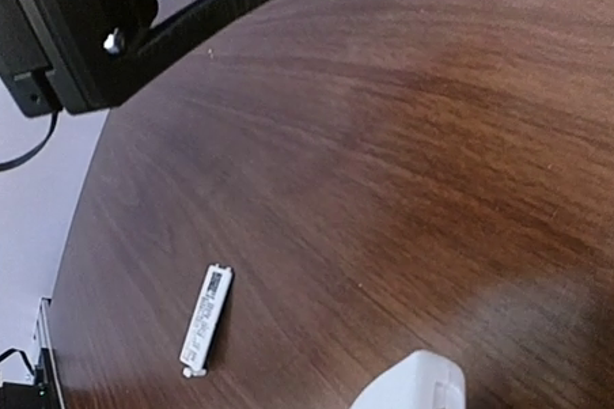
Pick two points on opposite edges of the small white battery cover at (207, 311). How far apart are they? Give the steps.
Real size ≈ 6.2 cm
Edge pixels: (189, 376), (221, 267)
Size in the image = √((221 − 189)² + (376 − 267)²) = 114 px
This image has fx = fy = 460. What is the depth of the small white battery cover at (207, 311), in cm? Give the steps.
Distance = focal length × real size ÷ size in the image = 460 × 6.2 ÷ 114 = 25.0 cm
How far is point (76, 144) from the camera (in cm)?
56.7
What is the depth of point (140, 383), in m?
0.303
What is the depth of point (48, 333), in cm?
58.7
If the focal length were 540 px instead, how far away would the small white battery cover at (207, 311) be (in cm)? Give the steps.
Distance = focal length × real size ÷ size in the image = 540 × 6.2 ÷ 114 = 29.4 cm
